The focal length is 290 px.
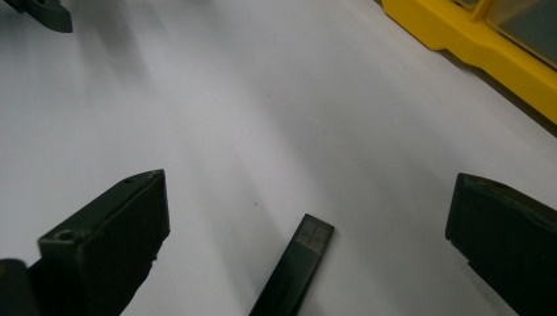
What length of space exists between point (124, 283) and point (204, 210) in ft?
0.285

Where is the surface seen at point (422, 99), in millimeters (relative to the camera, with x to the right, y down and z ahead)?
(89, -36, 175)

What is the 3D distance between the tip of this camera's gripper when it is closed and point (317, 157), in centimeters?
5.3

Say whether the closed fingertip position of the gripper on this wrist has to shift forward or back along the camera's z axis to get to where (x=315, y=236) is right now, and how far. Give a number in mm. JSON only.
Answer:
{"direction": "forward", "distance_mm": 21}

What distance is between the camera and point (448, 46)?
0.180 meters

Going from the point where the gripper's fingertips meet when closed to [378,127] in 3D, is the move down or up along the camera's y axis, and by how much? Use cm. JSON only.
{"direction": "up", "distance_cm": 2.5}

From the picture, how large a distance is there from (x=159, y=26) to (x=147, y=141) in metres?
0.113

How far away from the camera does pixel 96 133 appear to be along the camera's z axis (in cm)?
18.6

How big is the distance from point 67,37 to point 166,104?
128mm

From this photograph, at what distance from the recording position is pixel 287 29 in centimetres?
21.7

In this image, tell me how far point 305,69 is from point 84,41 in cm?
18.5

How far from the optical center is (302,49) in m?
0.206

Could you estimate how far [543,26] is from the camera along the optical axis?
14.4 centimetres

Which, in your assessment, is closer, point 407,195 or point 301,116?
point 407,195

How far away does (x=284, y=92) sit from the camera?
0.188 meters

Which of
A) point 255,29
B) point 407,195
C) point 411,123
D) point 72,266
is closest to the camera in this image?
point 72,266

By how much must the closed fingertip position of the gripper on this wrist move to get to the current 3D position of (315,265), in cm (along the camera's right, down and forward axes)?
(0.8, 4.1, 1.5)

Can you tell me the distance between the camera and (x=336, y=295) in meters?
0.128

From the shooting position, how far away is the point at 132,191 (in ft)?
0.238

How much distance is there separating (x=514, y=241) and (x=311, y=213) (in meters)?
0.089

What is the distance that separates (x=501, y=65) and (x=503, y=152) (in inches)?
1.94

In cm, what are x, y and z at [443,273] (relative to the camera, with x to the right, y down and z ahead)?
(7.5, 5.2, 12.9)

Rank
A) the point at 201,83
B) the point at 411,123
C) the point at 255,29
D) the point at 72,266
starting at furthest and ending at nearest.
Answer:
the point at 255,29
the point at 201,83
the point at 411,123
the point at 72,266

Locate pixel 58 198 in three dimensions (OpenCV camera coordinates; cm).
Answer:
(-12.8, 2.4, 16.5)

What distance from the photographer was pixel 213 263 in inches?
5.50

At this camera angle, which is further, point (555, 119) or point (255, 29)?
point (255, 29)

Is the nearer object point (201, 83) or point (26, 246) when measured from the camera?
point (26, 246)
